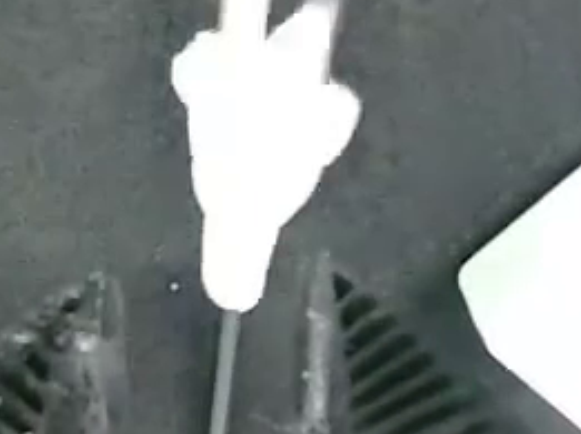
Straight-line distance, the surface at column 486, row 165 to the surface at column 363, row 277 (inches)? Return JSON.
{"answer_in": 1.1}
How far apart are the surface at column 116, row 114 and the surface at column 537, row 397 in real space, point to point (inches)? Return JSON.
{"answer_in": 3.7}
Can you tell how far the surface at column 568, row 277 is from the camera (inches)? Return JSON.
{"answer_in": 6.1}
Depth-wise, the surface at column 116, row 114 or the surface at column 537, row 397: which comes first? Return JSON.
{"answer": "surface at column 116, row 114"}
For this image, determine the depth of the surface at column 170, row 366. I need it in inches. Return JSON.
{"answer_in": 7.1}
From where this photo was taken, how far away is the surface at column 486, row 165 (inches)? Return JSON.
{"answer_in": 6.5}
